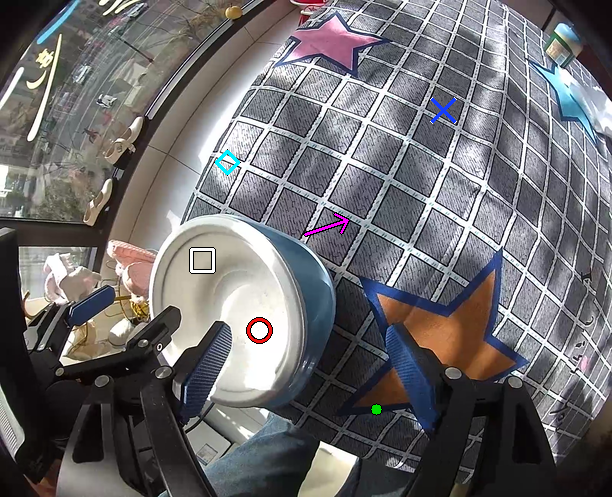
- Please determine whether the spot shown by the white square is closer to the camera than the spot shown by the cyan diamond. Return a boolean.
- true
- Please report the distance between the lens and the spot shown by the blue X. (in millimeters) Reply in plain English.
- Close to 281 mm.
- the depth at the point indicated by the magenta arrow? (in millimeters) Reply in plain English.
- 319 mm.
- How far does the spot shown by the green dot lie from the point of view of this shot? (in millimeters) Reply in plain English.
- 308 mm or so.
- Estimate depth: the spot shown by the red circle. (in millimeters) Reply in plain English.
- Close to 298 mm.
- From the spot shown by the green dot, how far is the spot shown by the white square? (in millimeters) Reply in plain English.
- Straight line: 341 mm.
